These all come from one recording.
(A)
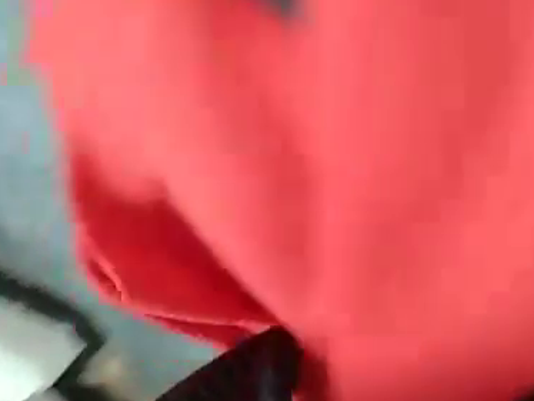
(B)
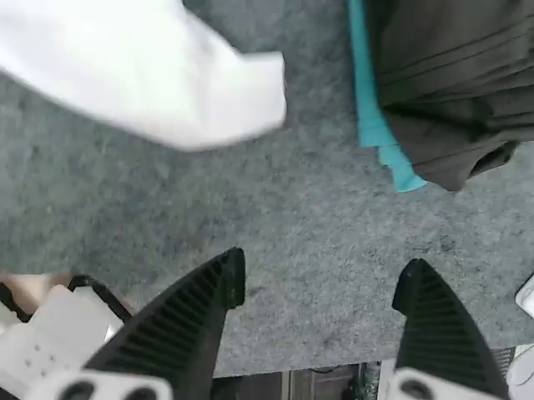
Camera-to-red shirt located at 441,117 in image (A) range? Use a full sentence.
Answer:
The red shirt located at 441,117 in image (A) has a depth from the camera of 92 mm.
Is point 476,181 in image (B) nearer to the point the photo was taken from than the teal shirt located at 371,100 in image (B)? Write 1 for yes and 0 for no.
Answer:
0
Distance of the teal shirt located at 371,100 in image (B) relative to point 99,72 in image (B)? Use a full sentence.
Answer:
The direct distance between point 99,72 in image (B) and the teal shirt located at 371,100 in image (B) works out to 162 mm.
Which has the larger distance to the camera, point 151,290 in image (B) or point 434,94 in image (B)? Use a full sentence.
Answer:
Comparing how far point 151,290 in image (B) and point 434,94 in image (B) are from the camera, the farther is point 151,290 in image (B).
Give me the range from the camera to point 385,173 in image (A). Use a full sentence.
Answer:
Point 385,173 in image (A) appears at a camera distance of 99 mm.
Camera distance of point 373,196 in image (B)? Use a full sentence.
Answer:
The depth of point 373,196 in image (B) is 273 mm.
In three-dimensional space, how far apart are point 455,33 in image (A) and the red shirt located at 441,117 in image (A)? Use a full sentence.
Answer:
Measured in 3D, the distance from point 455,33 in image (A) to the red shirt located at 441,117 in image (A) is 12 mm.
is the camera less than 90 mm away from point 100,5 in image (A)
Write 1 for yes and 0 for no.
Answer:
0
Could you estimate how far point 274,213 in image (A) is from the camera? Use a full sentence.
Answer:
Point 274,213 in image (A) appears at a camera distance of 114 mm.
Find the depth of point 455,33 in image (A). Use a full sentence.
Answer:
The estimated depth of point 455,33 in image (A) from the camera is 86 mm.
